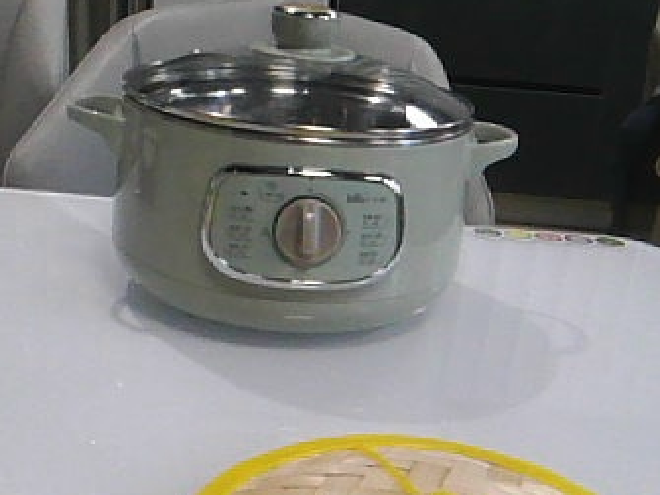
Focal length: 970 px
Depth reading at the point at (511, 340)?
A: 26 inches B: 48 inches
A: 26 inches
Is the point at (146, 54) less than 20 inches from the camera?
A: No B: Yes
A: No
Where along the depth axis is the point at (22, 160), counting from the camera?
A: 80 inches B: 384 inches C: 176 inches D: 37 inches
D: 37 inches
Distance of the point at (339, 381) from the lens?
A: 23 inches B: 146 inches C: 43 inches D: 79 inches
A: 23 inches
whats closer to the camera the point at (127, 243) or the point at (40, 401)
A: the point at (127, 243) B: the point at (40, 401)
B: the point at (40, 401)
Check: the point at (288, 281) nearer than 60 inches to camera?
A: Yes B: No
A: Yes
